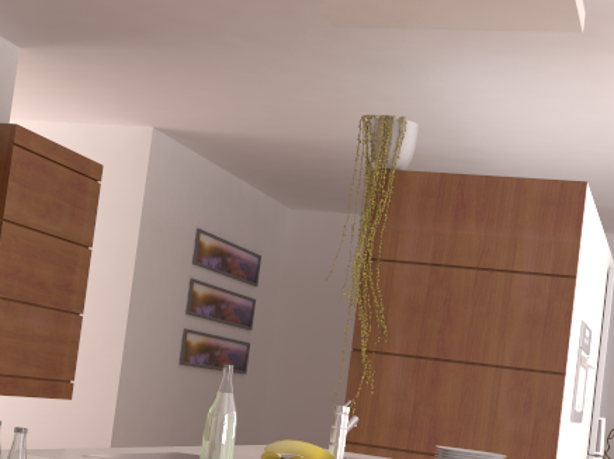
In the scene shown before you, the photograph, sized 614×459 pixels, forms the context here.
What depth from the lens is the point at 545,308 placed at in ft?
17.1

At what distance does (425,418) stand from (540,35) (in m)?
1.63

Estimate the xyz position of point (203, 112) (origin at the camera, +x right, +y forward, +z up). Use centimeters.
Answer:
(-60, 717, 67)

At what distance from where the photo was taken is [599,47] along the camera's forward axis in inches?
201

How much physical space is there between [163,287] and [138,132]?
3.42ft

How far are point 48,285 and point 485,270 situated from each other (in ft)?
6.67

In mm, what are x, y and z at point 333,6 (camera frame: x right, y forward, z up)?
(90, 4485, 788)

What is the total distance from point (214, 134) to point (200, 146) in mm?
496

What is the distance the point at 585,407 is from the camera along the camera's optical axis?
21.3 feet

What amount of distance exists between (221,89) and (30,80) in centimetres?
112

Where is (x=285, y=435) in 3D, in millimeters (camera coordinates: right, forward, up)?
(-175, 10295, -1715)

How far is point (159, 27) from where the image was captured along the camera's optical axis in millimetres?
5504

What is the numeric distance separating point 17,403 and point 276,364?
3.13 metres

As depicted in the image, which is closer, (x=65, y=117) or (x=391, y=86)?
(x=391, y=86)

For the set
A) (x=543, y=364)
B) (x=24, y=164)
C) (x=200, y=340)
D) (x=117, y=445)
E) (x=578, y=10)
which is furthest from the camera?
(x=200, y=340)

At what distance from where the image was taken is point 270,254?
10181 millimetres

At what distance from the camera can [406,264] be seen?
5411mm

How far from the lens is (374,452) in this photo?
17.5ft

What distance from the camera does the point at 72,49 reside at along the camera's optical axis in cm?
606

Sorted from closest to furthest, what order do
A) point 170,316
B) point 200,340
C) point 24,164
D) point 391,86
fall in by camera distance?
point 24,164, point 391,86, point 170,316, point 200,340

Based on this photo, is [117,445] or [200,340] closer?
[117,445]

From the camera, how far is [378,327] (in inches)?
213

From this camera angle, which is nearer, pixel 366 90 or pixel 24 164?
pixel 24 164
